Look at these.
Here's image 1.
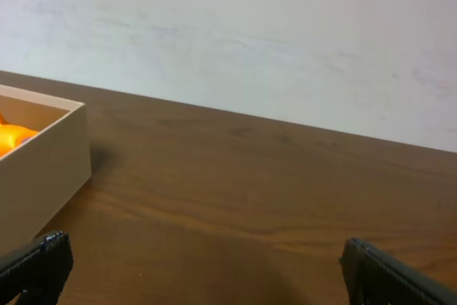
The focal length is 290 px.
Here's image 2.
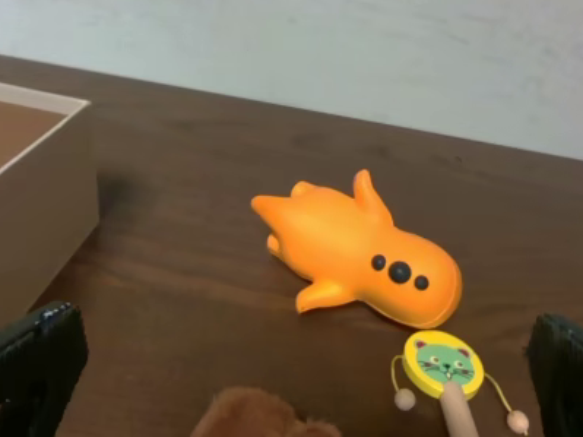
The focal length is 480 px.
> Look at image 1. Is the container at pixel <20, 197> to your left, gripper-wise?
Yes.
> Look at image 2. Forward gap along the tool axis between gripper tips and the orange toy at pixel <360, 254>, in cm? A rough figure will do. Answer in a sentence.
Moving straight along its axis, the tool tip reaches the level of the orange toy at pixel <360, 254> after 19 cm.
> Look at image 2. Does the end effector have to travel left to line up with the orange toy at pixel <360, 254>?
No.
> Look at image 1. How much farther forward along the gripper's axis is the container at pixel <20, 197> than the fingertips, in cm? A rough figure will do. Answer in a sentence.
Only counting the approach direction, the container at pixel <20, 197> is forward of the fingertip plane by 14 cm.
